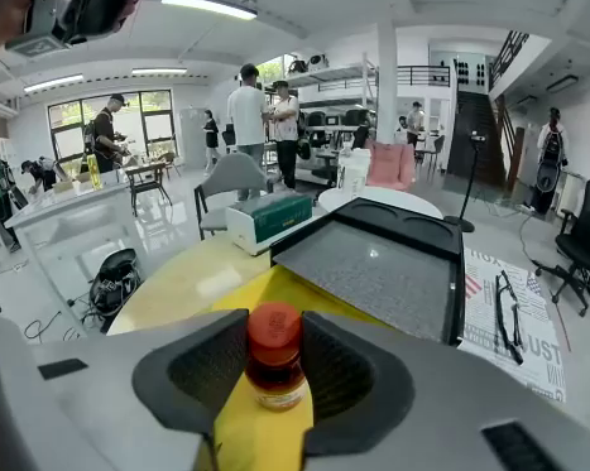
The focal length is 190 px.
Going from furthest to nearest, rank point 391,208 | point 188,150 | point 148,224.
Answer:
point 188,150
point 148,224
point 391,208

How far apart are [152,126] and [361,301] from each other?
6834mm

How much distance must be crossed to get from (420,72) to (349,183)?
8842mm

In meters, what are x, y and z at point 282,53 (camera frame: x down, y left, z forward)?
(-3.750, 0.176, 2.998)

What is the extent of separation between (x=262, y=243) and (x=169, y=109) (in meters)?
6.770

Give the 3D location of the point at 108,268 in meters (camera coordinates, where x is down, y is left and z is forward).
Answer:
(0.269, 1.336, 1.022)

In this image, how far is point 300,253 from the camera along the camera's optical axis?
0.253 m

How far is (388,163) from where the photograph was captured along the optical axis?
2.212 metres

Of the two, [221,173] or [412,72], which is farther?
[412,72]

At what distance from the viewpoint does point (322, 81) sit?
2.749m

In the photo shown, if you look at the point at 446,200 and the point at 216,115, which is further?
the point at 216,115

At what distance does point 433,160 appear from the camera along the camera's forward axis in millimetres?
3860

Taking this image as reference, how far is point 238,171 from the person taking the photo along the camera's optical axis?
4.297ft

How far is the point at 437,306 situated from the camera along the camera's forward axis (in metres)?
0.177

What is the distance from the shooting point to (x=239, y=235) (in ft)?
1.141

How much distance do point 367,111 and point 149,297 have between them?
2.517 meters

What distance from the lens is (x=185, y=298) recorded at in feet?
0.789
